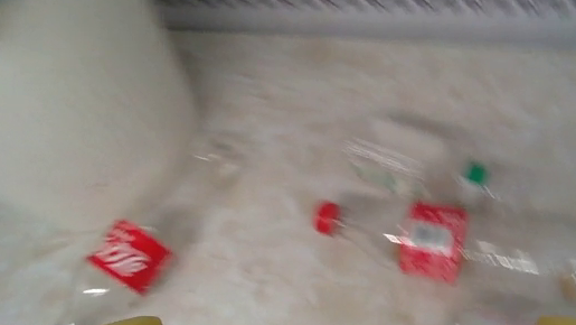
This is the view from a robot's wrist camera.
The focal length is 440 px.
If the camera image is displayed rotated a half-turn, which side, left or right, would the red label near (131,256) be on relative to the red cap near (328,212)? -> right
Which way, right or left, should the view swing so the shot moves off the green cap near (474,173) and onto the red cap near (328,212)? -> left
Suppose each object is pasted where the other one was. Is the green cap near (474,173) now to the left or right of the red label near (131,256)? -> left
